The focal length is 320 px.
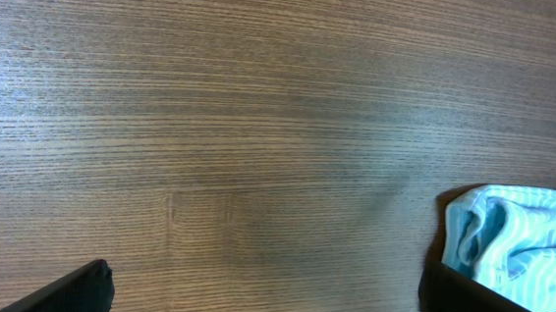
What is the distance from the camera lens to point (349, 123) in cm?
22.0

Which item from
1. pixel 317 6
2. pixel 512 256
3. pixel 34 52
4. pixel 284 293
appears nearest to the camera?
pixel 34 52

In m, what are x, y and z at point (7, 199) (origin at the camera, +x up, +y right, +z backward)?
(-0.024, -0.149, -0.168)

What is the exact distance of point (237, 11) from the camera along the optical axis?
0.190 meters

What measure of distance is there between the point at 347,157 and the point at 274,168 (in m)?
0.053

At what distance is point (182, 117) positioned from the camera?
18.9cm

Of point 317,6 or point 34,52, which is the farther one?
point 317,6

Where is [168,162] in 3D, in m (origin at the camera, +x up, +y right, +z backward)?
(-0.004, -0.066, -0.190)

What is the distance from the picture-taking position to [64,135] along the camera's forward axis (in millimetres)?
173

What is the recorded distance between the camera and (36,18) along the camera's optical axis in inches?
6.39

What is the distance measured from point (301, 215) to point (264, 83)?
9.1cm

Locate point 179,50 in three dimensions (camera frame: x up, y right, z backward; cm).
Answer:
(6.1, -5.7, -18.4)

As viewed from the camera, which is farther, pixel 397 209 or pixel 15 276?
pixel 397 209

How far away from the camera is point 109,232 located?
185mm

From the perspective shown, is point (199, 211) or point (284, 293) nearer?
point (199, 211)

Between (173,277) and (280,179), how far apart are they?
0.306 feet

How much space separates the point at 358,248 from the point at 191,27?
18.7 cm

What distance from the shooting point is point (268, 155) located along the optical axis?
0.207 m

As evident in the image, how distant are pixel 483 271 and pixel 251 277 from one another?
17.7 cm

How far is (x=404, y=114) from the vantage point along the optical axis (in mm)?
231

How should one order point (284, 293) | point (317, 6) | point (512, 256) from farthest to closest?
1. point (512, 256)
2. point (284, 293)
3. point (317, 6)

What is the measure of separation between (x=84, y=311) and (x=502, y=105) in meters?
0.298

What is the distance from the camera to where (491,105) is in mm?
252
